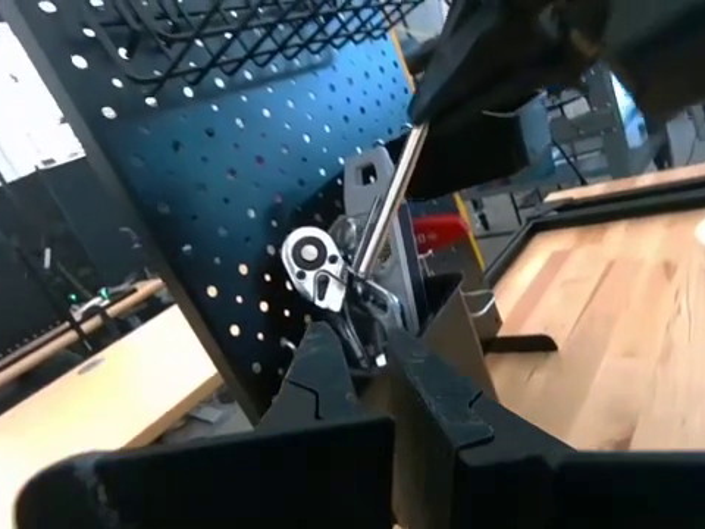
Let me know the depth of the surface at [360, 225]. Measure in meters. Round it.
0.31 m.
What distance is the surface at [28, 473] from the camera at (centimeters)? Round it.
84 cm.
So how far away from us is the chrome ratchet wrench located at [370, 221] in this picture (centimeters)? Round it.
29 cm.
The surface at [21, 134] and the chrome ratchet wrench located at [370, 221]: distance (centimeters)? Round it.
296 cm.
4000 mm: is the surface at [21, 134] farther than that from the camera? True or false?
False.
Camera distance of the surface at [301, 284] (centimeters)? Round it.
29 cm.
